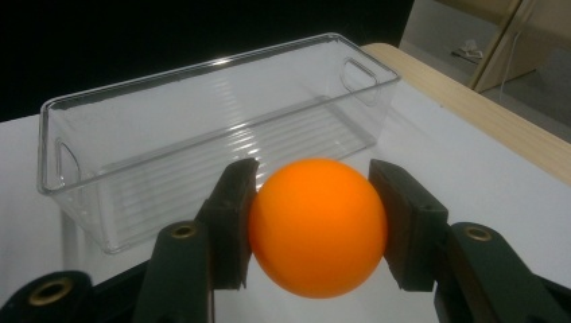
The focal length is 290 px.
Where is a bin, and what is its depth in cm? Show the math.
Location: (202, 141)
Opposite edges: (37, 186), (390, 102)
Span in the image = √((390 − 37)² + (186 − 102)²) = 363 px
Real span ≈ 24.9 cm
Distance from the camera = focal length × real span ÷ span in the image = 290 × 24.9 ÷ 363 = 19.9 cm
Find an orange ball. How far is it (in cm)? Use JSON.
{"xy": [317, 225], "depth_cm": 6.2}
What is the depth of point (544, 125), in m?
1.35
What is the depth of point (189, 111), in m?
0.27
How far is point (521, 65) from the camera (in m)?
1.55
